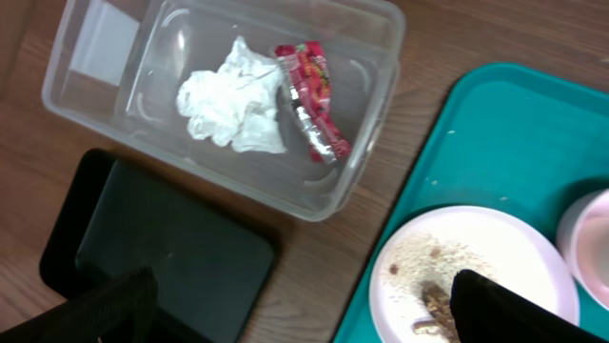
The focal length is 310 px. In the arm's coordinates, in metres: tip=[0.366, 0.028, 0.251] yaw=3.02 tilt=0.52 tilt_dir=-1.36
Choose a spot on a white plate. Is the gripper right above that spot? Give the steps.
White plate: pixel (501, 238)
Spot straight below the gripper: (346, 211)
Gap right in the image ≈ 0.156 m
Gap up in the image ≈ -0.021 m
Image right, in the arm's axes = (cos(yaw), sin(yaw)) = (cos(3.02), sin(3.02)) = (-0.993, 0.121)
Image up, in the arm's axes = (-sin(yaw), cos(yaw)) = (-0.121, -0.993)
Move = gap right × image right + gap up × image up = 0.156 × (-0.993, 0.121) + (-0.021) × (-0.121, -0.993) = (-0.152, 0.040) m
Target = tip + move = (0.366, 0.028) + (-0.152, 0.040) = (0.214, 0.068) m
Distance to move = √((-0.152)² + 0.040²) = 0.157 m
Lined up (within 0.02 m)? 0.157 ≥ 0.02, so no
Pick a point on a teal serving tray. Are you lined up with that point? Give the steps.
Teal serving tray: pixel (515, 157)
Spot straight below the gripper: (346, 211)
Gap right in the image ≈ 0.172 m
Gap up in the image ≈ 0.060 m
Image right, in the arm's axes = (cos(yaw), sin(yaw)) = (cos(3.02), sin(3.02)) = (-0.993, 0.121)
Image up, in the arm's axes = (-sin(yaw), cos(yaw)) = (-0.121, -0.993)
Move = gap right × image right + gap up × image up = 0.172 × (-0.993, 0.121) + 0.060 × (-0.121, -0.993) = (-0.178, -0.039) m
Target = tip + move = (0.366, 0.028) + (-0.178, -0.039) = (0.188, -0.011) m
Distance to move = √((-0.178)² + (-0.039)²) = 0.182 m
Lined up (within 0.02 m)? 0.182 ≥ 0.02, so no
